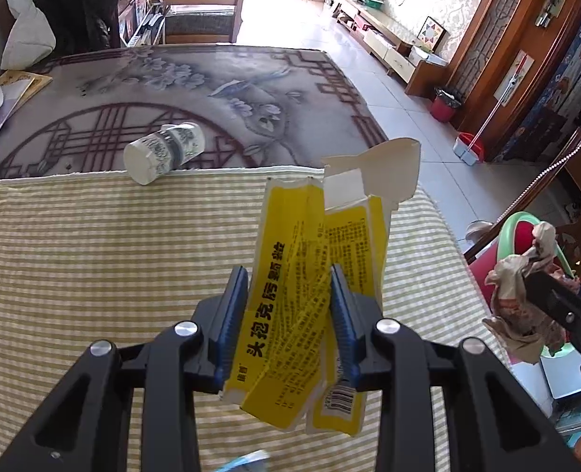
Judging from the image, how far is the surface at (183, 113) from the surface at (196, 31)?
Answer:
around 1.649 meters
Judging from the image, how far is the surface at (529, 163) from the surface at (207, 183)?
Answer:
around 3.345 meters
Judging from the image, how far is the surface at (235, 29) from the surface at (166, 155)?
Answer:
around 1.815 meters
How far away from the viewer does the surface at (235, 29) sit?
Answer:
around 1.561 meters
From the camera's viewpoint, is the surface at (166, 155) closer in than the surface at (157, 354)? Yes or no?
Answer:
no
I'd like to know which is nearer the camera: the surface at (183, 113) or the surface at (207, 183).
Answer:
the surface at (207, 183)
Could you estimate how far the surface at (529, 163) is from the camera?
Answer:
around 2.263 meters
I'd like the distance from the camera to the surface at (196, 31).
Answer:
around 1.487 meters
